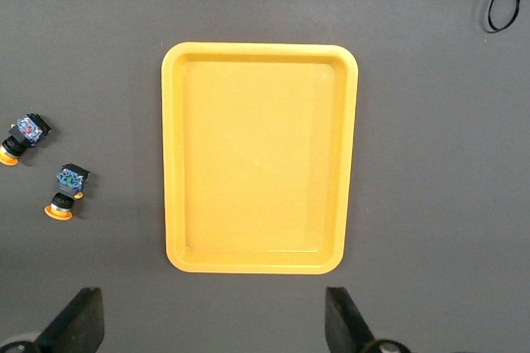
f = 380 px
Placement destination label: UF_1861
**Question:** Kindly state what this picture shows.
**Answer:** The picture shows an overhead view of a yellow tray on a grey surface, with two small multicoloured objects beside it and dark gripper fingers at the lower edge.

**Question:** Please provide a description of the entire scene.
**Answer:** An empty yellow tray rests on a plain grey surface near the centre of the view. To its left lie two small objects with dark and patterned sections and orange-yellow ends. Two dark gripper fingers are visible along the bottom edge, and part of a thin black loop appears in the upper right corner.

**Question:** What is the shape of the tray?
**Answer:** Rectangular with rounded corners

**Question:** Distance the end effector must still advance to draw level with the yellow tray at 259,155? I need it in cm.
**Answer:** 40.4 centimeters.

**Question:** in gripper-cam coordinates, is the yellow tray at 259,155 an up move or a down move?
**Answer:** Up.

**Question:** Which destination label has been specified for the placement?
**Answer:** The specified destination label is UF_1861.

